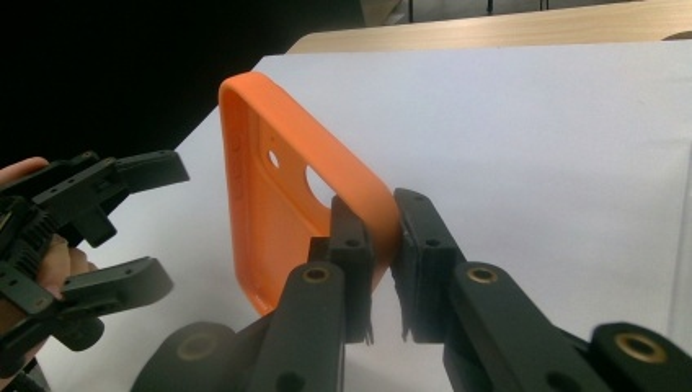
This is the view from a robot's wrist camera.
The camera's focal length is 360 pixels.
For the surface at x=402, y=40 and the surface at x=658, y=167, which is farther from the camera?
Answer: The surface at x=402, y=40
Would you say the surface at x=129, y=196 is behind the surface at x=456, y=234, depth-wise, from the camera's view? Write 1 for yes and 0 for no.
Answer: 1
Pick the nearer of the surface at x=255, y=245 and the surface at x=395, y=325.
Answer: The surface at x=255, y=245
